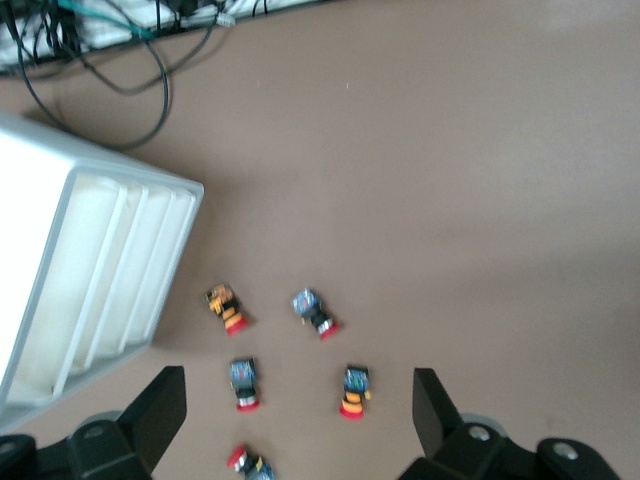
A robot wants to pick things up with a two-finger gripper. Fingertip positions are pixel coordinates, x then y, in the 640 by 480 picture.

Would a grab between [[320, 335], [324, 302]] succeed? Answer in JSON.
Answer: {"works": false, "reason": "slips"}

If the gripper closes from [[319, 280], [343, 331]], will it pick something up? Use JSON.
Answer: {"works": false, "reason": "slips"}

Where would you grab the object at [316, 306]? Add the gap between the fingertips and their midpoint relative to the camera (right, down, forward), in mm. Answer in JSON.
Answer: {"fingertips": [[301, 323], [329, 302]], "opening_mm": 56, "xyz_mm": [-12, 108, 613]}

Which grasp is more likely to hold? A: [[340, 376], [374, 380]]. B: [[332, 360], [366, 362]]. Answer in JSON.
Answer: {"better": "A", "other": "slips"}

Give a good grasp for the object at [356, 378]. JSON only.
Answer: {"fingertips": [[330, 391], [382, 387]]}

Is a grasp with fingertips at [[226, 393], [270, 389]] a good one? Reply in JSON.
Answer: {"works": true}

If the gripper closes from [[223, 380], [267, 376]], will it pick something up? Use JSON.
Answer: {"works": true}

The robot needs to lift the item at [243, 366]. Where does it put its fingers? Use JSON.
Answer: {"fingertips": [[230, 384], [262, 382]]}

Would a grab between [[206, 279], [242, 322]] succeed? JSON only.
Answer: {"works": false, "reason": "finger_hits_object"}

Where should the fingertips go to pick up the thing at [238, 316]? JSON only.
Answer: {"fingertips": [[214, 316], [241, 302]]}

